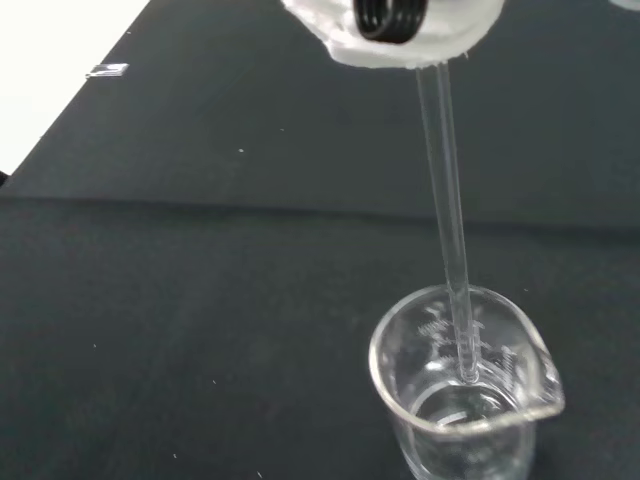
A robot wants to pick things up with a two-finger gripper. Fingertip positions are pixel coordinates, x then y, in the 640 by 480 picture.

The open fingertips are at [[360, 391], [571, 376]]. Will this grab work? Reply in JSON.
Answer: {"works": true}

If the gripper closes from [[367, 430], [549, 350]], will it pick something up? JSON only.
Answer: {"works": true}

